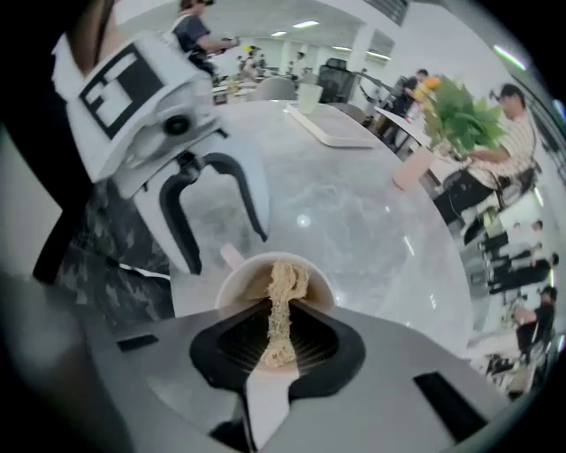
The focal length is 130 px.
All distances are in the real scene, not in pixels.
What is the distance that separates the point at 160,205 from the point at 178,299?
0.467 ft

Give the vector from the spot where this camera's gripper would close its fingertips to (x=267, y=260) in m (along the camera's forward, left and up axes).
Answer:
(0.013, 0.007, 0.025)

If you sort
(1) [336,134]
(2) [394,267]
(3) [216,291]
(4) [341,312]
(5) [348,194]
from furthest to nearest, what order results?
(1) [336,134], (5) [348,194], (2) [394,267], (3) [216,291], (4) [341,312]

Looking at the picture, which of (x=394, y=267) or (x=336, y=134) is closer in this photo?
(x=394, y=267)

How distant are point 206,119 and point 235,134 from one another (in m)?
0.03

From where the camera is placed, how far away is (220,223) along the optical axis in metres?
0.20

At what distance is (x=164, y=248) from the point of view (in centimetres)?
9.4

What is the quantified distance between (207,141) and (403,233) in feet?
1.13

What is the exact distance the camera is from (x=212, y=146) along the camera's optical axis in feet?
0.29

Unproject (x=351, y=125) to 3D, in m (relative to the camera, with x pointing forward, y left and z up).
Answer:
(0.397, -0.259, 0.398)

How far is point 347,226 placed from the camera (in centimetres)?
21.2

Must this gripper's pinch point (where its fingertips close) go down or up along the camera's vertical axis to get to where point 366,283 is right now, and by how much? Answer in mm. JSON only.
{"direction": "down", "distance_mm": 27}

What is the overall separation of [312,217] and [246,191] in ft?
0.44

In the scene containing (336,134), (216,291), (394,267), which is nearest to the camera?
(216,291)

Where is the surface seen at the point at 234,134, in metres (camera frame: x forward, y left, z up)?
(0.093, 0.040, 0.080)

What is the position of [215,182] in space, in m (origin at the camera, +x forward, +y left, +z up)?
(0.234, 0.131, 0.092)

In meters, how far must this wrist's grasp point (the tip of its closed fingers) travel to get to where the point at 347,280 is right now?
0.12

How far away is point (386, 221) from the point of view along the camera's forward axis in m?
0.23

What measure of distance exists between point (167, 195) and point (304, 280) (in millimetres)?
134

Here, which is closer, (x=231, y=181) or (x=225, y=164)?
(x=225, y=164)

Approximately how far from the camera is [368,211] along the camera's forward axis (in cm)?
23.2

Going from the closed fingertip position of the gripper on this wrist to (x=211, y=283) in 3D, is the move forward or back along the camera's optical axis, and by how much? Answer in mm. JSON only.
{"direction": "forward", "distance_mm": 56}

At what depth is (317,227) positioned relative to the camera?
0.21 m

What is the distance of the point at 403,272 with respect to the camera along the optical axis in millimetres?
185

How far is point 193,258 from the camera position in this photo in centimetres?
10.9

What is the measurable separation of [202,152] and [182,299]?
0.612 feet

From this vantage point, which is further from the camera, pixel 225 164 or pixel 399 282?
pixel 399 282
